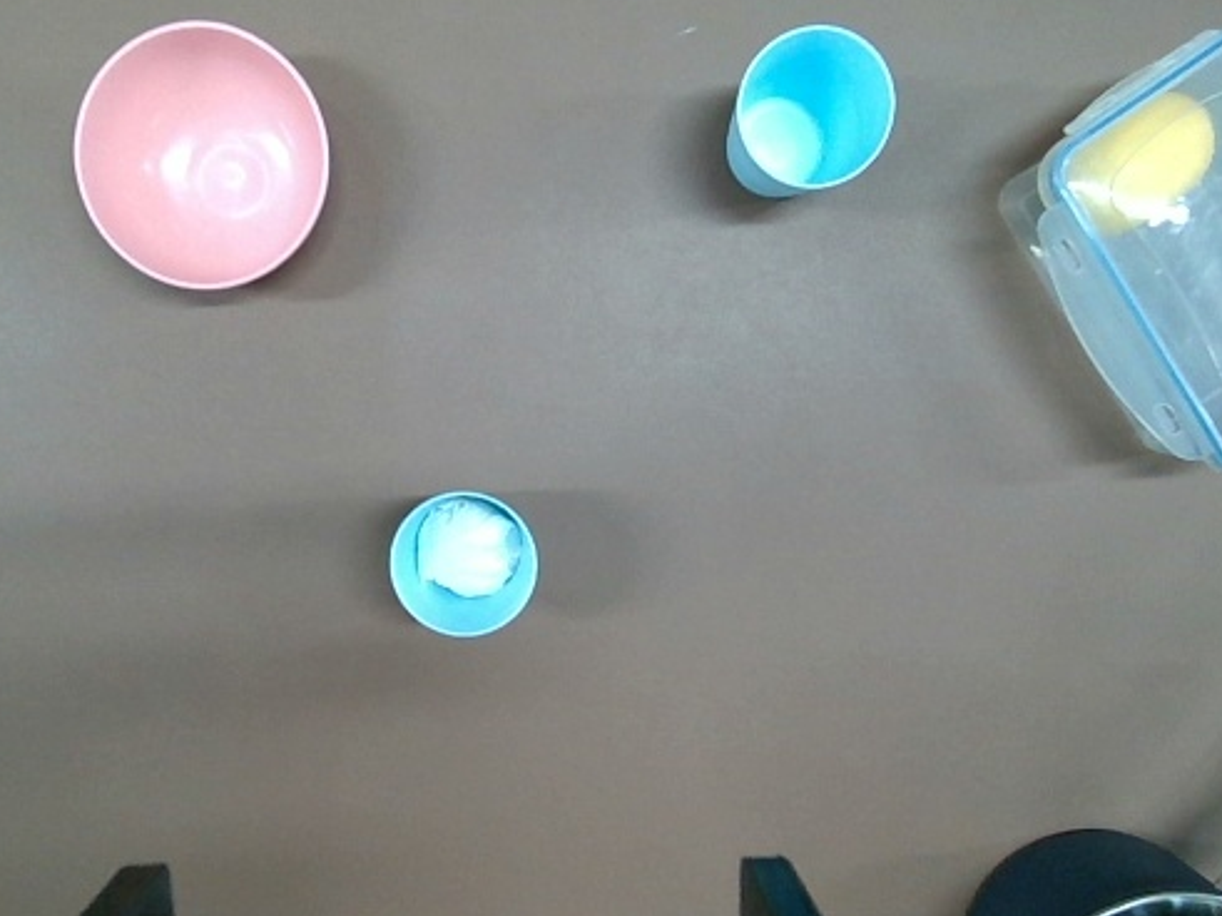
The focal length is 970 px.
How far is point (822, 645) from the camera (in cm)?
59.0
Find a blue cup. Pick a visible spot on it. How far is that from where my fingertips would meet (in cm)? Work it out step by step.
Where the fingertips would meet: pixel (460, 872), depth ≈ 16.4 cm
Blue cup: pixel (812, 113), depth ≈ 53.6 cm
Ahead = object depth − fingertip depth = 53.6 − 16.4 = 37.2 cm
Right of the fingertips ≈ 17.2 cm
Down from the fingertips ≈ -28.8 cm
Distance = √(ahead² + right² + down²) = √(37.2² + 17.2² + (-28.8)²) = 50.1 cm
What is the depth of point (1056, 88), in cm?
54.0
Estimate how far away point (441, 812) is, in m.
0.610
